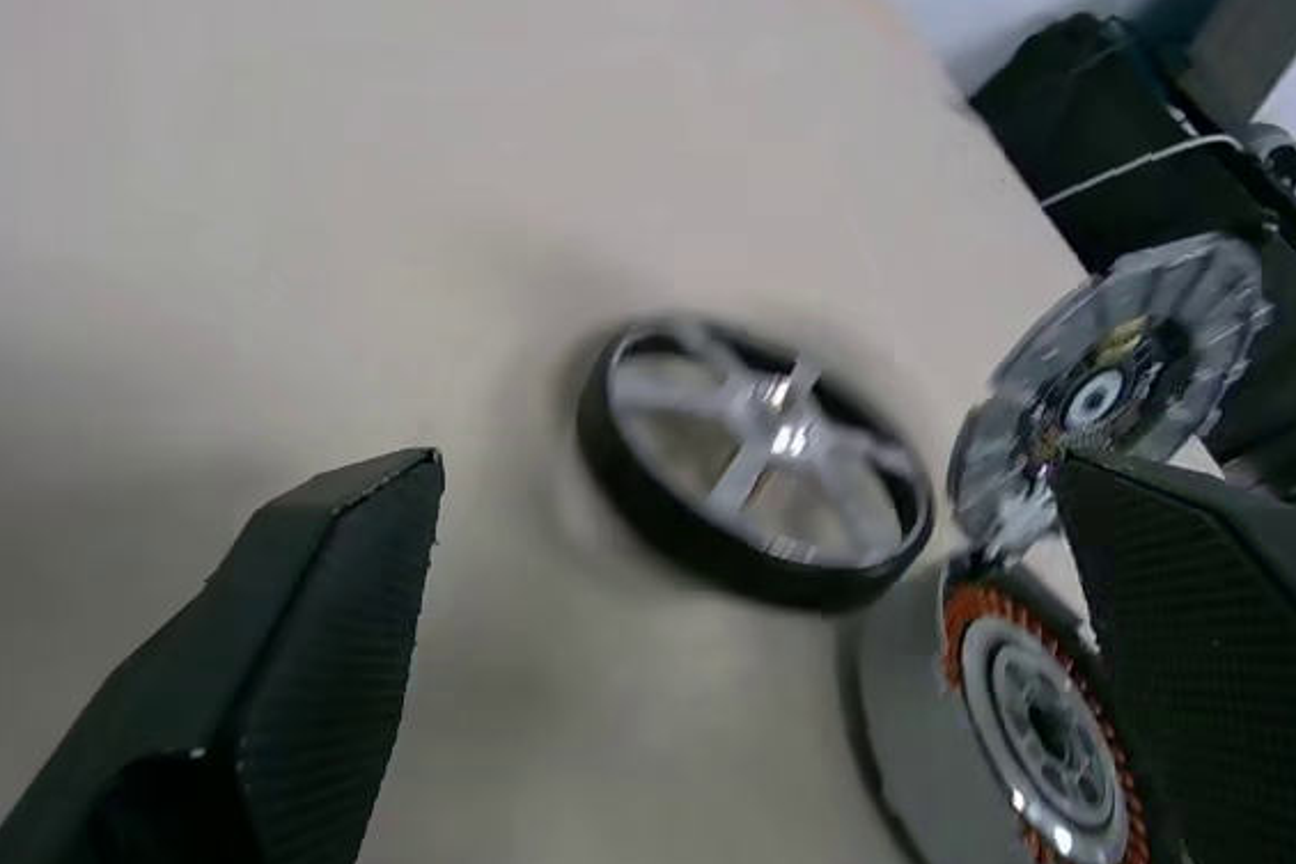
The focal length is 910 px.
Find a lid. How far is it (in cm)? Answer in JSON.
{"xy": [1125, 370], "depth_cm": 22.1}
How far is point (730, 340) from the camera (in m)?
0.223
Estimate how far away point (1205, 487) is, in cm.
8.0
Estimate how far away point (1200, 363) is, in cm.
22.7
